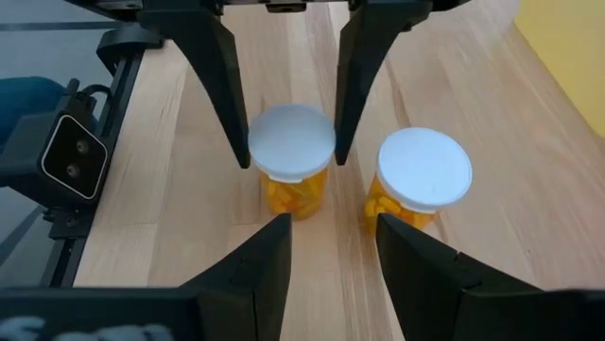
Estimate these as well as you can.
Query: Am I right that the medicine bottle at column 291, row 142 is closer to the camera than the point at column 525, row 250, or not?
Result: Yep.
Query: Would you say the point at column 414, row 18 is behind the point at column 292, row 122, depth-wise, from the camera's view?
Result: Nope.
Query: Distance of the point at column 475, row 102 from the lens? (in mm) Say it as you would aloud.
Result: Two hundred fifty-nine millimetres.
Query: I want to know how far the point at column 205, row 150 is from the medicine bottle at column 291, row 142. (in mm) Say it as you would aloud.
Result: One hundred three millimetres.
